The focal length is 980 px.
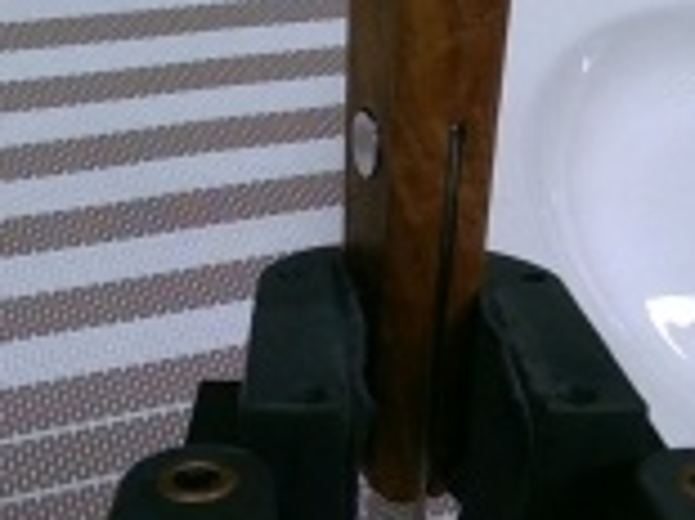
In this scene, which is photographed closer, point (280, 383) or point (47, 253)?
point (280, 383)

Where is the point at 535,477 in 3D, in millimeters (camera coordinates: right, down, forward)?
(15, 17, 77)

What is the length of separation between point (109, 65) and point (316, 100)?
0.056 m

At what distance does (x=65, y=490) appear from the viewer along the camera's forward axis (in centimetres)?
19.2

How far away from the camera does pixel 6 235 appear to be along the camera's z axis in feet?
0.738

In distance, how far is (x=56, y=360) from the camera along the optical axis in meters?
0.208

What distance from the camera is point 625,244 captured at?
0.801 ft

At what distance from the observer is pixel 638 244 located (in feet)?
0.804

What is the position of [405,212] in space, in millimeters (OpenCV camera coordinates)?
(5, -4, 88)

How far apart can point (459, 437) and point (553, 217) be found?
14.2 centimetres

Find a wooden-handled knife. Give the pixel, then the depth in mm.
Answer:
(428, 87), 83 mm

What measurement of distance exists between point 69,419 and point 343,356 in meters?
0.133

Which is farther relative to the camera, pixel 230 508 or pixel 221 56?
pixel 221 56

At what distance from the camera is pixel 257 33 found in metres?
0.280

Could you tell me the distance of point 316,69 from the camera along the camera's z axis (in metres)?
0.274

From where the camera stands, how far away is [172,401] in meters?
0.207

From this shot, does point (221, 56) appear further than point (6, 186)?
Yes

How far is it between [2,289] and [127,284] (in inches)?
1.09
